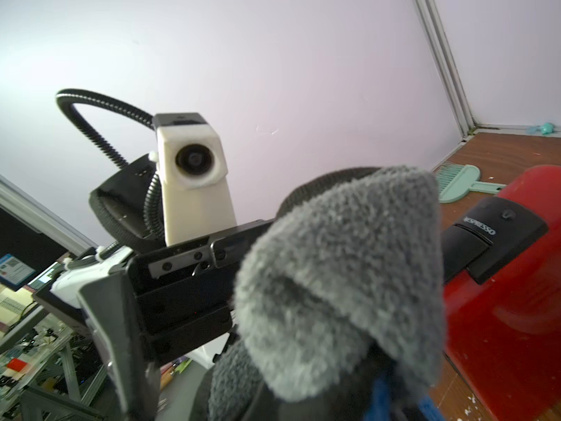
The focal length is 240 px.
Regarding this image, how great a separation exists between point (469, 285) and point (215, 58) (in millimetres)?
573

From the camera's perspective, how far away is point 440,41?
1.893 ft

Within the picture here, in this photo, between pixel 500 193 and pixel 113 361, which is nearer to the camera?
pixel 113 361

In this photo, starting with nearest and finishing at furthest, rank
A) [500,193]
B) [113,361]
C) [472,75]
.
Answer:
1. [113,361]
2. [500,193]
3. [472,75]

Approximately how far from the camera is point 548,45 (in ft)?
1.28

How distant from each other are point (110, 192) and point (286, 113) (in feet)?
1.46

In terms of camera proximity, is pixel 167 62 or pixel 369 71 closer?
pixel 167 62

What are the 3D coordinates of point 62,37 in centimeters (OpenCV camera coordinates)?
(-38.5, -28.9, 47.3)

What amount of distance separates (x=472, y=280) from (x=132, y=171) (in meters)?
0.30

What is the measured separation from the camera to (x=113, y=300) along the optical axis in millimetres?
129

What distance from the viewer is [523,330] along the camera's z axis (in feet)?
0.61

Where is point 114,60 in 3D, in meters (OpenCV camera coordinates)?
(-0.314, -0.267, 0.494)

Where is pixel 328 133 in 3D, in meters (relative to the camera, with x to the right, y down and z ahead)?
(0.131, -0.190, 0.613)

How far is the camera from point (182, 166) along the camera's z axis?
0.15 metres

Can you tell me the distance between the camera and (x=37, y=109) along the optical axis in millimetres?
505

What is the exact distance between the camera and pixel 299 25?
1.744 ft

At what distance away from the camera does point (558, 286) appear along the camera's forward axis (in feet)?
0.57

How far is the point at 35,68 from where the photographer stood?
1.589 feet

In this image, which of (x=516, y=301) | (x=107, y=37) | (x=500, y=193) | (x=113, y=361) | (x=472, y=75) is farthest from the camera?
(x=472, y=75)

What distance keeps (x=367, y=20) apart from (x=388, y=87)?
15.4cm

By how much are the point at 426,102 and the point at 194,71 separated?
1.998 feet

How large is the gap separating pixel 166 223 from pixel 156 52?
0.47 meters
